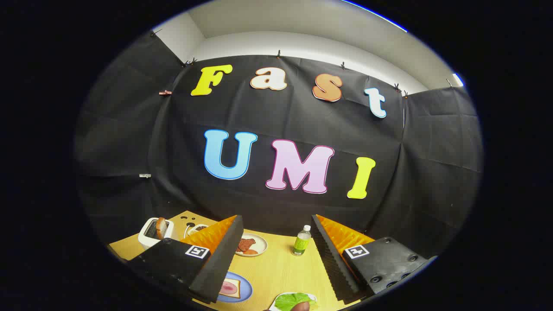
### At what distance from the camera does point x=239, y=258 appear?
Close to 18 in.

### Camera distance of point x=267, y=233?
The depth is 31 in.

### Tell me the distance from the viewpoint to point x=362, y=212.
I'd say 31 in.

